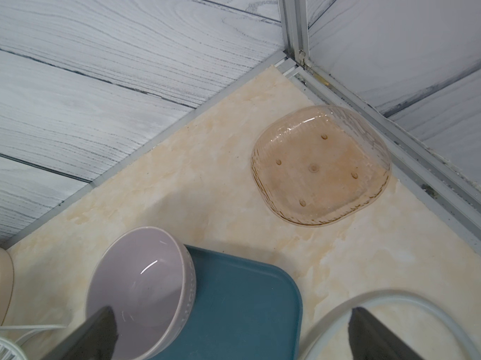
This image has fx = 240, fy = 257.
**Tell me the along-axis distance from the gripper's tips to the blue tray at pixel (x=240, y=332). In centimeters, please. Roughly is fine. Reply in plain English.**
The axial distance from the jaws to the blue tray at pixel (x=240, y=332) is 8 cm.

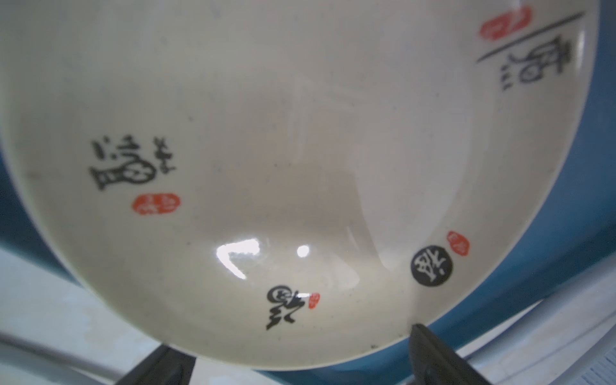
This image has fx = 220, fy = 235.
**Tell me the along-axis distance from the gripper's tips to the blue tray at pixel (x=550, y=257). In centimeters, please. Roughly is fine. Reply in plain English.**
The axial distance from the jaws to the blue tray at pixel (x=550, y=257) is 3 cm.

